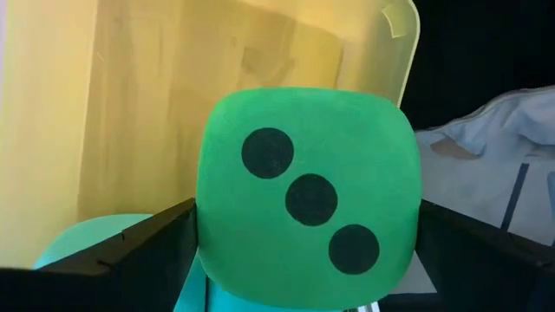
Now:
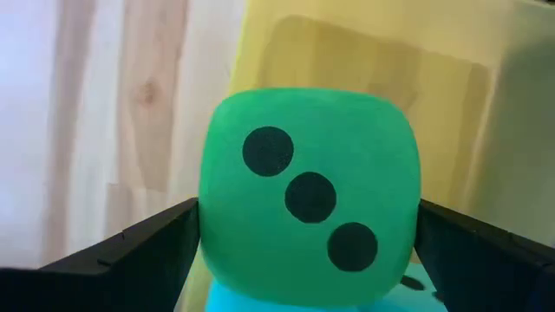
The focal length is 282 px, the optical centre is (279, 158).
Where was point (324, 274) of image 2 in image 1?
moved
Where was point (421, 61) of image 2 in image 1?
[296, 29]
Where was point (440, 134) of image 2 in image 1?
hidden
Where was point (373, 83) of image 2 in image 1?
[248, 47]
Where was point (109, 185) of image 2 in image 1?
out of view
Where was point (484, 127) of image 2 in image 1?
hidden
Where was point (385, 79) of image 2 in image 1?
[261, 44]
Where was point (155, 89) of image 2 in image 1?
out of view
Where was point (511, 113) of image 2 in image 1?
[374, 87]
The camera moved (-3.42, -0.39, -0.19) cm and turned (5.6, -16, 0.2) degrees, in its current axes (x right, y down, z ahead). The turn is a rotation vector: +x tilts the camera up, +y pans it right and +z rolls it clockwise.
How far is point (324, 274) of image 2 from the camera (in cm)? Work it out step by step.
Same point in image 1: it moved, so can't triangulate
Depth by eye ≈ 9.4 cm
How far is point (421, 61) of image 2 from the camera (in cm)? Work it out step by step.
Same point in image 1: (296, 29)
Lens distortion: small
With the camera's turn undone = (296, 29) rotated by (-5.6, 16, -0.2) degrees = (376, 55)
Shift in x = 376 − 421 = -45 px
Pixels from centre = 376 − 279 = 97 px
Depth = (focal length × move right − pixels from centre × move ahead) / shift = (282 × (-3.42) − 97 × (-0.19)) / (-45) = (-964.44 − (-18.43)) / (-45) = -946.01 / (-45) = 21.0 cm
